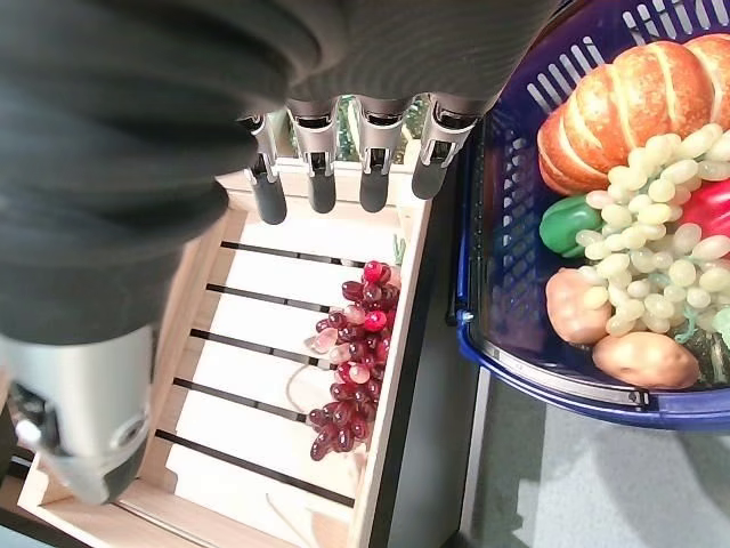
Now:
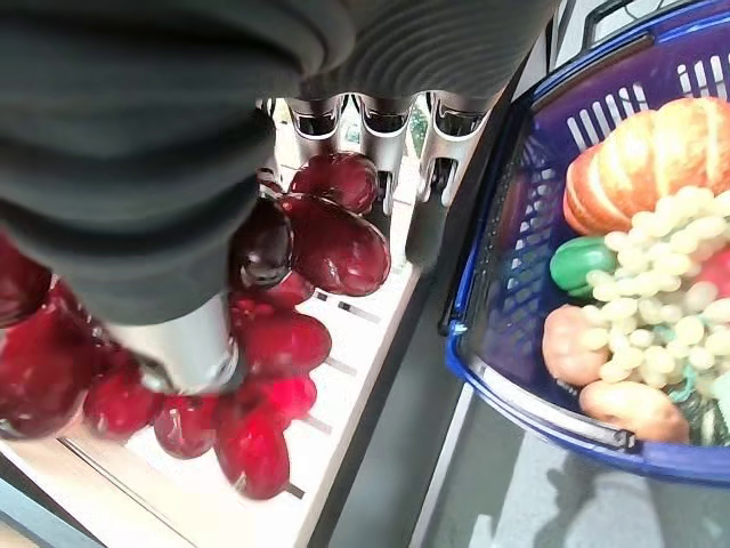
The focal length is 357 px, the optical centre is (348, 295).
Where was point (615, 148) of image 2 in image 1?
[578, 108]
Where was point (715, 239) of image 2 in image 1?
[690, 181]
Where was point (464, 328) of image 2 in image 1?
[471, 315]
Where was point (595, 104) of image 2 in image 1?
[551, 66]
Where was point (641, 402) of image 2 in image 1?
[651, 350]
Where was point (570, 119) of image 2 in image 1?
[530, 85]
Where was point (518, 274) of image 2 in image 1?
[511, 249]
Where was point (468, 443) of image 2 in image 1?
[496, 412]
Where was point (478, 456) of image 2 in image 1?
[508, 422]
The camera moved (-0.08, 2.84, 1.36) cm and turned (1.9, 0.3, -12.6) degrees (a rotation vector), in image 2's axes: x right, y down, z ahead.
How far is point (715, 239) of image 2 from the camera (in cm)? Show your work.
Match in image 1: (690, 181)
Lens distortion: small
With the camera's turn undone = (690, 181) rotated by (-1.9, -0.3, 12.6) degrees = (699, 270)
Shift in y = 270 - 239 = 31 px
Pixels from centre = 270 - 295 = -25 px
Depth = (focal length · move down - pixels from centre · move ahead) / shift = (357 · 2.84 - (-25) · 1.36) / 31 = (1013.88 - (-34)) / 31 = 1047.88 / 31 = 33.8 cm
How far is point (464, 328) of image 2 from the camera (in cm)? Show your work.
Match in image 1: (471, 315)
Lens distortion: small
With the camera's turn undone = (471, 315) rotated by (-1.9, -0.3, 12.6) degrees = (461, 353)
Shift in y = 353 - 328 = 25 px
Pixels from centre = 353 - 295 = 58 px
Depth = (focal length · move down - pixels from centre · move ahead) / shift = (357 · 2.84 - 58 · 1.36) / 25 = (1013.88 - 78.88) / 25 = 935 / 25 = 37.4 cm
